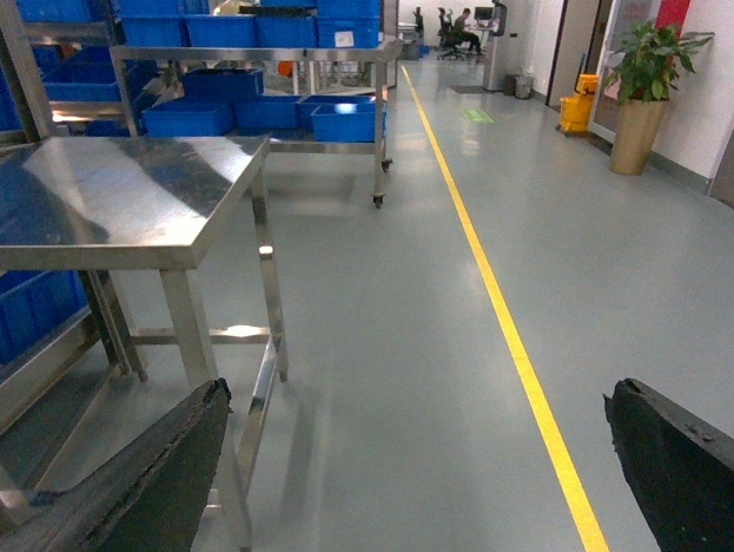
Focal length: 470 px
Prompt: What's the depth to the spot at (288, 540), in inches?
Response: 42.9 inches

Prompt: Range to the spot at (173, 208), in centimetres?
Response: 77.7 centimetres

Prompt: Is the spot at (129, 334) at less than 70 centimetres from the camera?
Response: no

